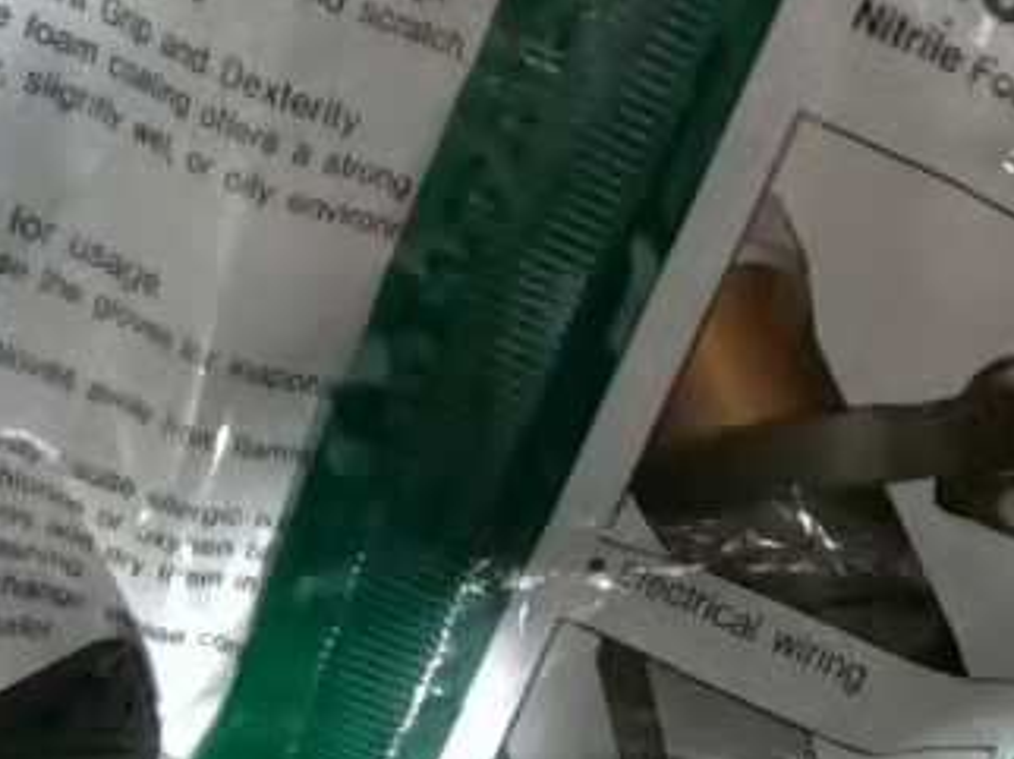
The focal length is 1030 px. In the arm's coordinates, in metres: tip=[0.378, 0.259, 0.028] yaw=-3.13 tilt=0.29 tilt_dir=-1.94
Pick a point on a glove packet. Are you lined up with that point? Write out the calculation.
Glove packet: pixel (877, 310)
Going straight down, the gripper lands at: (611, 665)
Error right in the picture ~ 0.024 m
Error up in the picture ~ 0.036 m
Picture right, in the arm's axes = (cos(yaw), sin(yaw)) = (cos(-3.13), sin(-3.13)) = (-1.000, -0.012)
Picture up, in the arm's axes = (-sin(yaw), cos(yaw)) = (0.012, -1.000)
Move = error right * picture right + error up * picture up = 0.024 * (-1.000, -0.012) + 0.036 * (0.012, -1.000) = (-0.024, -0.036) m
Goal = tip + move = (0.378, 0.259) + (-0.024, -0.036) = (0.354, 0.223) m
Distance to move = sqrt((-0.024)**2 + (-0.036)**2) = 0.043 m
Lined up (within 0.02 m)? 0.043 >= 0.02, so no
